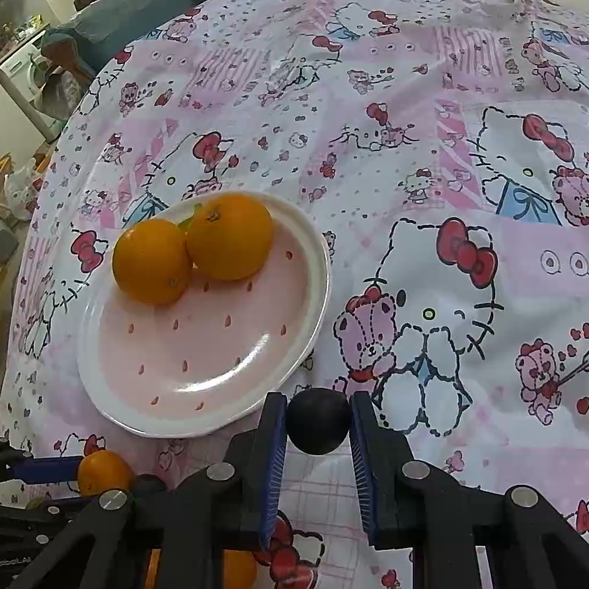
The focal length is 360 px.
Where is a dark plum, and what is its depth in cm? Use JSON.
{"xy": [319, 421], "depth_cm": 11.1}
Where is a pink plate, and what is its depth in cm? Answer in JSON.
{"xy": [140, 409], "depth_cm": 20.6}
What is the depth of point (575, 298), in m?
0.180
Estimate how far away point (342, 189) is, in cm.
26.6
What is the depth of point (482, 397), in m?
0.180
